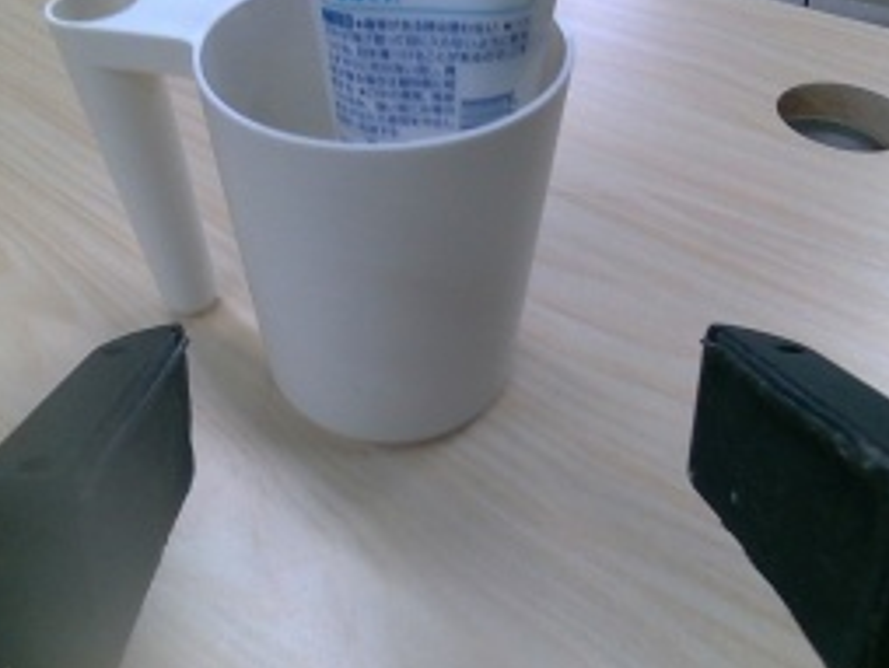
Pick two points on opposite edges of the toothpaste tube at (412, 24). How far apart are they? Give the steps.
Physical span: about 4.1 cm
Edge pixels: (320, 24), (540, 24)
Apparent span = 540 - 320 = 220 px
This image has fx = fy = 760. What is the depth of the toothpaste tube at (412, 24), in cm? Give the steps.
Distance = focal length * physical span / apparent span = 760 * 4.1 / 220 = 14.2 cm
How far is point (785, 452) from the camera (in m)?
0.080
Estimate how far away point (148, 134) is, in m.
0.190
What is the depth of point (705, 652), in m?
0.164
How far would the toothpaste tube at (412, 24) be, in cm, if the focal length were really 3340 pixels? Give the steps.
Distance = focal length * physical span / apparent span = 3340 * 4.1 / 220 = 62.2 cm
